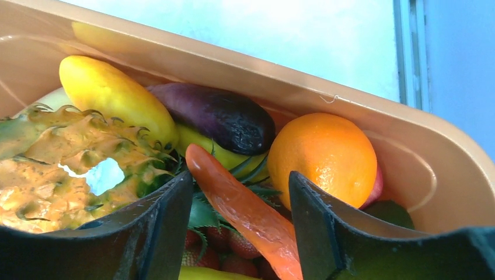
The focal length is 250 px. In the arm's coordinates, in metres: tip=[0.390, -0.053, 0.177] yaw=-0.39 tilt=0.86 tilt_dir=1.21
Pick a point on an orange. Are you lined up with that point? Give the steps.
Orange: at (323, 152)
Going straight down, the gripper lands at: (243, 167)
Error right in the picture ~ 0.049 m
Error up in the picture ~ 0.015 m
Picture right, in the arm's axes = (cos(yaw), sin(yaw)) = (cos(-0.39), sin(-0.39)) = (0.925, -0.380)
Picture up, in the arm's axes = (-sin(yaw), cos(yaw)) = (0.380, 0.925)
Move = error right * picture right + error up * picture up = 0.049 * (0.925, -0.380) + 0.015 * (0.380, 0.925) = (0.051, -0.005) m
New position = tip + move = (0.390, -0.053) + (0.051, -0.005) = (0.441, -0.058) m
Distance to move = sqrt(0.051**2 + (-0.005)**2) = 0.051 m
Lined up (within 0.02 m)? 0.051 >= 0.02, so no
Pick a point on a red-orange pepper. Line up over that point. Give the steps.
Red-orange pepper: at (245, 211)
Going straight down, the gripper lands at: (243, 167)
Error right in the picture ~ 0.003 m
Error up in the picture ~ -0.017 m
Picture right, in the arm's axes = (cos(yaw), sin(yaw)) = (cos(-0.39), sin(-0.39)) = (0.925, -0.380)
Picture up, in the arm's axes = (-sin(yaw), cos(yaw)) = (0.380, 0.925)
Move = error right * picture right + error up * picture up = 0.003 * (0.925, -0.380) + (-0.017) * (0.380, 0.925) = (-0.004, -0.017) m
New position = tip + move = (0.390, -0.053) + (-0.004, -0.017) = (0.386, -0.070) m
Distance to move = sqrt((-0.004)**2 + (-0.017)**2) = 0.017 m
Lined up before the move (within 0.02 m)? 0.017 < 0.02, so yes
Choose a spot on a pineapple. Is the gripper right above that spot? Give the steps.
Pineapple: at (70, 164)
Going straight down, the gripper lands at: (243, 167)
Error right in the picture ~ -0.089 m
Error up in the picture ~ 0.009 m
Picture right, in the arm's axes = (cos(yaw), sin(yaw)) = (cos(-0.39), sin(-0.39)) = (0.925, -0.380)
Picture up, in the arm's axes = (-sin(yaw), cos(yaw)) = (0.380, 0.925)
Move = error right * picture right + error up * picture up = -0.089 * (0.925, -0.380) + 0.009 * (0.380, 0.925) = (-0.079, 0.042) m
New position = tip + move = (0.390, -0.053) + (-0.079, 0.042) = (0.311, -0.011) m
Distance to move = sqrt((-0.079)**2 + 0.042**2) = 0.089 m
Lined up (within 0.02 m)? 0.089 >= 0.02, so no
